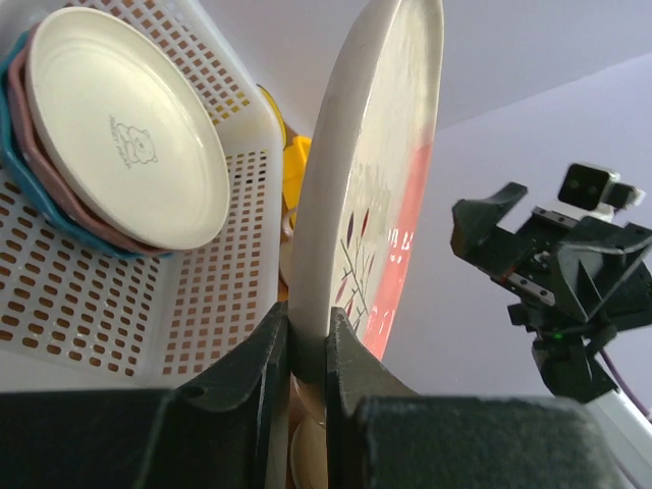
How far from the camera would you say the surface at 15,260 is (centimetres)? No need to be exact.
about 26 centimetres
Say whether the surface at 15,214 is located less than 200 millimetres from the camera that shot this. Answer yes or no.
no
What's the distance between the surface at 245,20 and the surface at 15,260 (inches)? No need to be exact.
about 19 inches
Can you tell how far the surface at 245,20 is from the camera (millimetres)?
about 581 millimetres
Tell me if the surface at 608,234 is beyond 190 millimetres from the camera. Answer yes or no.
yes
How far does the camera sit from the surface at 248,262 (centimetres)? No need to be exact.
about 37 centimetres
